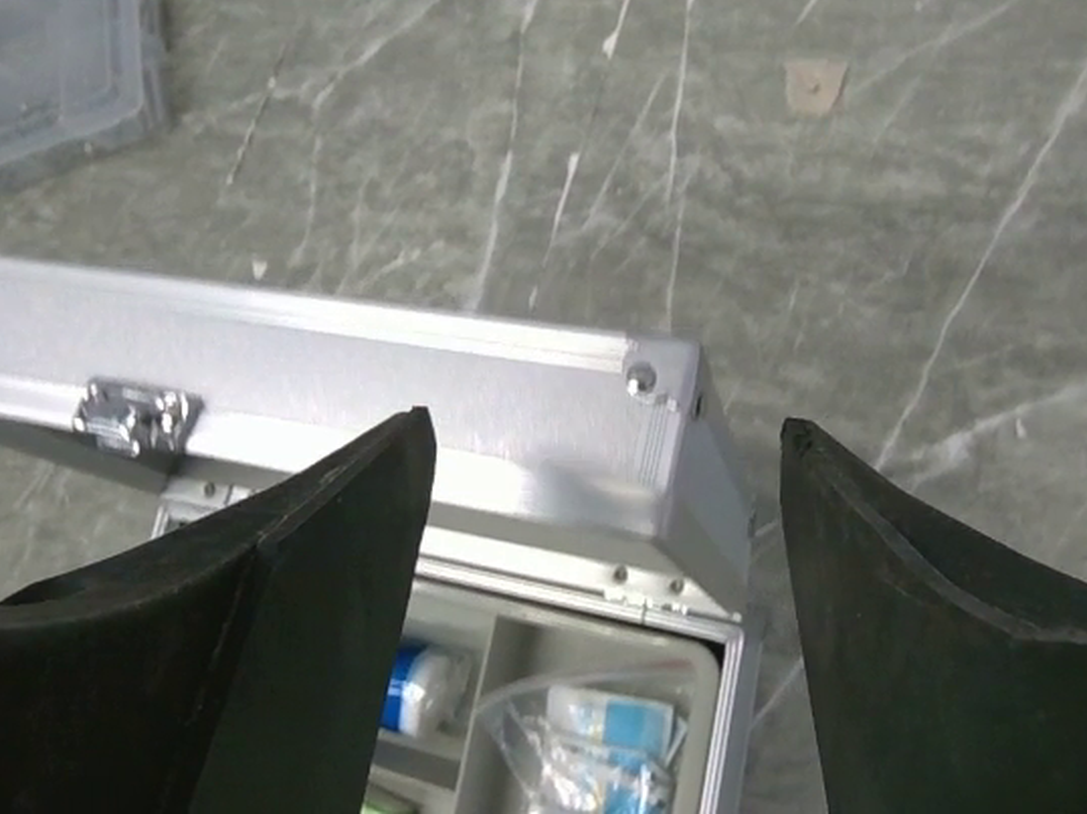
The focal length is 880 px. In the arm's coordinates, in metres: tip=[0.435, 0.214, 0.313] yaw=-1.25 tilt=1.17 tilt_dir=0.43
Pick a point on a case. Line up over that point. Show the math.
Case: pixel (180, 384)
Spot straight below the gripper: (639, 456)
Error right in the picture ≈ -0.107 m
Error up in the picture ≈ 0.020 m
Picture right, in the arm's axes = (cos(yaw), sin(yaw)) = (cos(-1.25), sin(-1.25)) = (0.315, -0.949)
Picture up, in the arm's axes = (-sin(yaw), cos(yaw)) = (0.949, 0.315)
Move = error right × picture right + error up × picture up = -0.107 × (0.315, -0.949) + 0.020 × (0.949, 0.315) = (-0.015, 0.108) m
Goal = tip + move = (0.435, 0.214) + (-0.015, 0.108) = (0.420, 0.322) m
Distance to move = √((-0.015)² + 0.108²) = 0.109 m
Lined up before the move (within 0.02 m)? 0.109 ≥ 0.02, so no
